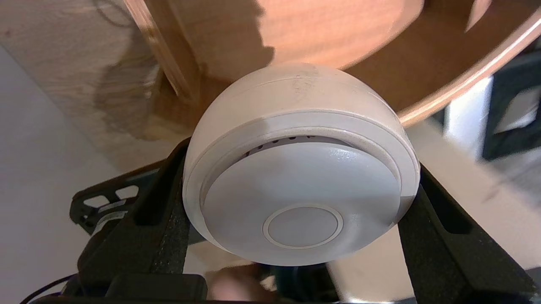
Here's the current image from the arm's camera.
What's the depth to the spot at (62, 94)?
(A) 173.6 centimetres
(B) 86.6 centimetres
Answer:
(B)
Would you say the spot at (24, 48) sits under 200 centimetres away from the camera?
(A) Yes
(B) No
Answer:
(A)
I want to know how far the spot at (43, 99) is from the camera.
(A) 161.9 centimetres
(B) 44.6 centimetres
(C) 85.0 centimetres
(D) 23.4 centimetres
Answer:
(C)
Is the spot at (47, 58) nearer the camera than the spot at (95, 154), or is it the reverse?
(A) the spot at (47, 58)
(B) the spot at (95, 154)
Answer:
(A)
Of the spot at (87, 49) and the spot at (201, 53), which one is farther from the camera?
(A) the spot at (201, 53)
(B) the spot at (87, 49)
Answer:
(B)
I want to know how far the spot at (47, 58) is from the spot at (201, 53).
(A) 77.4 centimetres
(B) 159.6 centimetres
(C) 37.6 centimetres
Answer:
(A)
